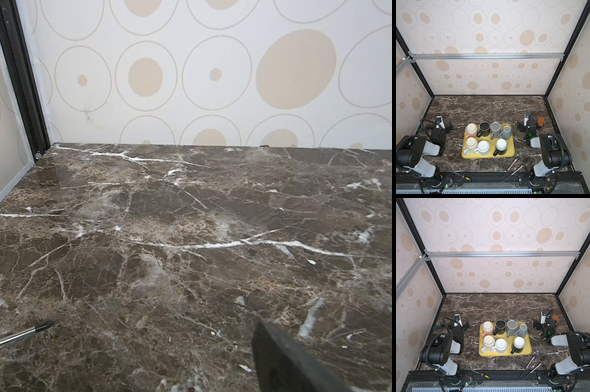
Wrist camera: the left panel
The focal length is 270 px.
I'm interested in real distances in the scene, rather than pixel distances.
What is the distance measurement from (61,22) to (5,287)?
382 millimetres

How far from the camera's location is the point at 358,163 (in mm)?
442

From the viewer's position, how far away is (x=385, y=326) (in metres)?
0.249

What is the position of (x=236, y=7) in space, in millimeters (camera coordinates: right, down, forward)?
(51, -249, 404)

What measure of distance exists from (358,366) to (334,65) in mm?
378

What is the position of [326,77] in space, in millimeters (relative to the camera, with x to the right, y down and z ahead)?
(183, -166, 465)

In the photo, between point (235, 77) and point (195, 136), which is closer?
point (235, 77)

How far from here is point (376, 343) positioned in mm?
238

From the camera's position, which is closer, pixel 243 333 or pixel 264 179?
pixel 243 333

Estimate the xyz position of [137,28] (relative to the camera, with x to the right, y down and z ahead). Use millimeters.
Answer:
(-91, -244, 403)

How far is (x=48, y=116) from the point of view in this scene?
46.6cm

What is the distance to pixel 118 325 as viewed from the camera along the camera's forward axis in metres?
0.213

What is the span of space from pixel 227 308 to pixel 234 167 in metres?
0.215

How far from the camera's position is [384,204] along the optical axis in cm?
37.2

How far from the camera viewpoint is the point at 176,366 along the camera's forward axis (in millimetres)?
199

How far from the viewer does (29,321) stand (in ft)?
0.663

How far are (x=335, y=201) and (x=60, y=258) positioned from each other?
1.036 ft

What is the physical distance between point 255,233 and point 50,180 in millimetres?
279

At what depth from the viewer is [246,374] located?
0.204 m

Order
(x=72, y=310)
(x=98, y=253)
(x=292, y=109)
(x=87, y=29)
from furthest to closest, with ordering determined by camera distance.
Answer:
(x=292, y=109) → (x=87, y=29) → (x=98, y=253) → (x=72, y=310)

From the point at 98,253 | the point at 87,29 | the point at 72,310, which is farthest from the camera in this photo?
the point at 87,29

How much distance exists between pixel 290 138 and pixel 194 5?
25.4 cm

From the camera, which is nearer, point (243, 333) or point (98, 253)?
point (243, 333)
